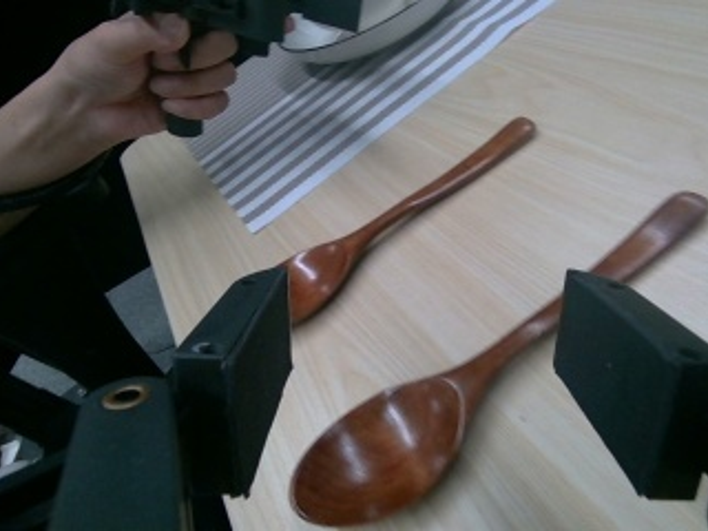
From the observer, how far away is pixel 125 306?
1572mm

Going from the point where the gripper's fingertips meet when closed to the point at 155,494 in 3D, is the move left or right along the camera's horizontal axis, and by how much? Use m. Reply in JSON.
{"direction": "left", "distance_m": 0.035}

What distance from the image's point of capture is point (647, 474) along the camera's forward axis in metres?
0.071

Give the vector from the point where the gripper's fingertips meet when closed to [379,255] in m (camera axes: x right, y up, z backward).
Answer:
(-0.001, 0.012, -0.133)

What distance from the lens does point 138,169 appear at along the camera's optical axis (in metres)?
0.484

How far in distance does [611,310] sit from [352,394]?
0.133 meters

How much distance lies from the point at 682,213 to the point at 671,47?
0.127 m

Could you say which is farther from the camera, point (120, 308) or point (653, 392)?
point (120, 308)

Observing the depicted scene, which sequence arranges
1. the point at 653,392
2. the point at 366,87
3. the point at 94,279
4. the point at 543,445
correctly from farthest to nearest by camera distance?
1. the point at 94,279
2. the point at 366,87
3. the point at 543,445
4. the point at 653,392

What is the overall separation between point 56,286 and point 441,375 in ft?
1.275

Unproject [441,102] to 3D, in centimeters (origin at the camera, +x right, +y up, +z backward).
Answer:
(5.8, 10.6, -31.1)

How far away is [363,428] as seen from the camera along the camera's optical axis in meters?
0.175

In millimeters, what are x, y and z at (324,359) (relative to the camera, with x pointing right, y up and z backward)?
(-13, -42, -218)

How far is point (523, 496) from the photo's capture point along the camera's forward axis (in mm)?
146

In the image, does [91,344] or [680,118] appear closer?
[680,118]

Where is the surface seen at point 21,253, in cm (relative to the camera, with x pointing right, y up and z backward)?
(-25.8, 1.0, -38.5)

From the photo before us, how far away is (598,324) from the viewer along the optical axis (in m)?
0.086

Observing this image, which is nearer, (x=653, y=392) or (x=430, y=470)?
(x=653, y=392)

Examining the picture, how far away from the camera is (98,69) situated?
0.289 metres

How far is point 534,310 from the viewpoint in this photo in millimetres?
185

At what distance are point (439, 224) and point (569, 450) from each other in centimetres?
12.4

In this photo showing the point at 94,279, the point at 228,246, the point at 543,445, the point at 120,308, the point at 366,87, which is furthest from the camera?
the point at 120,308

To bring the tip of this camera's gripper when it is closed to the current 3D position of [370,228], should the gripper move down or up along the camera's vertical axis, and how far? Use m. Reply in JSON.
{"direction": "up", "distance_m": 0.025}

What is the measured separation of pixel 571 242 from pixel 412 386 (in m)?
0.091

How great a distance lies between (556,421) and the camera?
155mm

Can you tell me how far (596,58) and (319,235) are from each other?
18.9cm

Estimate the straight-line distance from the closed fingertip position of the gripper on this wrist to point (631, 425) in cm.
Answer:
5.1
